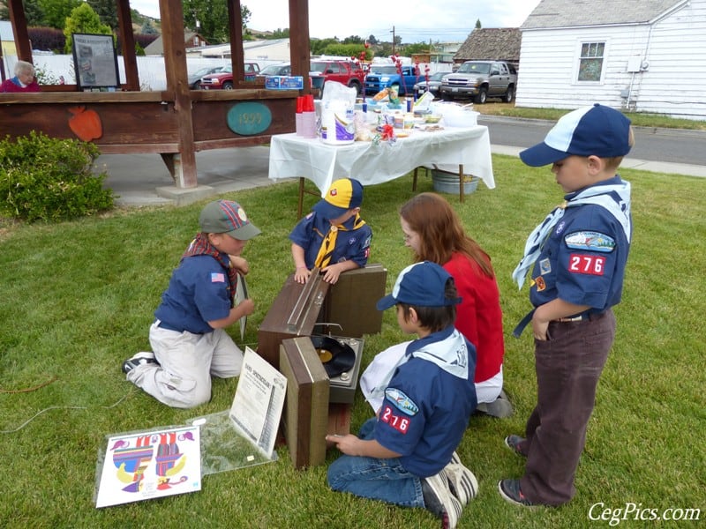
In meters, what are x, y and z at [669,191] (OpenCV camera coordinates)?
(4.56, -1.05, 7.23)

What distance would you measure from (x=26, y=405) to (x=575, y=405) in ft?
8.80

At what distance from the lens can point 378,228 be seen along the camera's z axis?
5.57 meters

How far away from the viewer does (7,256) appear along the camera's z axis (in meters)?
4.51

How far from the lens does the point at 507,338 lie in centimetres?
348

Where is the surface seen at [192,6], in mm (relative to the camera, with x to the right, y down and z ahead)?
(-17315, -27904, 54312)

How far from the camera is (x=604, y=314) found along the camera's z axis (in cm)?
178

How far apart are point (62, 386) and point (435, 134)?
457 cm

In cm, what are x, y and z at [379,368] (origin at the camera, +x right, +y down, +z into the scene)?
(14, 55, 266)

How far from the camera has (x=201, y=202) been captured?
639 cm

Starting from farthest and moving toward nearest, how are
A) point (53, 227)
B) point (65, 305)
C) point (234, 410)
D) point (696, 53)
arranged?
point (696, 53), point (53, 227), point (65, 305), point (234, 410)

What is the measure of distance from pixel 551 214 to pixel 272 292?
101 inches

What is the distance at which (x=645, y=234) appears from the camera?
5539mm

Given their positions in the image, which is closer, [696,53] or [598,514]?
[598,514]

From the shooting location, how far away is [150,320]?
355 cm

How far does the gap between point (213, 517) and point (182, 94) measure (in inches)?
219

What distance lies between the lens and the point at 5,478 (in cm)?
221

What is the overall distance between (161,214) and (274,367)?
3.98m

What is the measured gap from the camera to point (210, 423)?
257 centimetres

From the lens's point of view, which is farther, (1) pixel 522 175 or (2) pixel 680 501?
(1) pixel 522 175

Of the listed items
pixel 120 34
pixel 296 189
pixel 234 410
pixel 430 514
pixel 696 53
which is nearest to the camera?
pixel 430 514

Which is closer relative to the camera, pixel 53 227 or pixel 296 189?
pixel 53 227

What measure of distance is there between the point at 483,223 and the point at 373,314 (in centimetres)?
294
